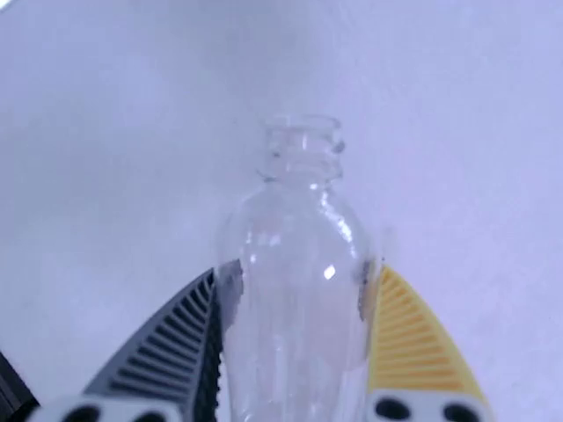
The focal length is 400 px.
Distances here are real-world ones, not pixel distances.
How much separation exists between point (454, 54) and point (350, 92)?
0.197 feet

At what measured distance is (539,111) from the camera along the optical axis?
21.9 centimetres

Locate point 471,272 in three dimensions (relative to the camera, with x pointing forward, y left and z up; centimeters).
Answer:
(22.7, -10.8, -3.3)

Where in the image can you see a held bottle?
(300, 211)

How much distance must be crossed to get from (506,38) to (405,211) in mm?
109

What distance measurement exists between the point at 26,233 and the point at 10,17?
135mm

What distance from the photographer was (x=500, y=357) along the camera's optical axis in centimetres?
22.7

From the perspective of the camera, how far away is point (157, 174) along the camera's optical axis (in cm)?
24.1

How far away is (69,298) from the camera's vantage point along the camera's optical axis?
253mm

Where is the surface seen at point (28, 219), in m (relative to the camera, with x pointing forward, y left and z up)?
(0.252, 0.161, -0.004)

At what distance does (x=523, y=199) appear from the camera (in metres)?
0.223

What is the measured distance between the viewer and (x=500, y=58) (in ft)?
0.721

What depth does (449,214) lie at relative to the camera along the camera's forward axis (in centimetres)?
22.7

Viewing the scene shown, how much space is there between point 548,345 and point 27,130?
334mm

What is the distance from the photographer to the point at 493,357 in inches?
8.94
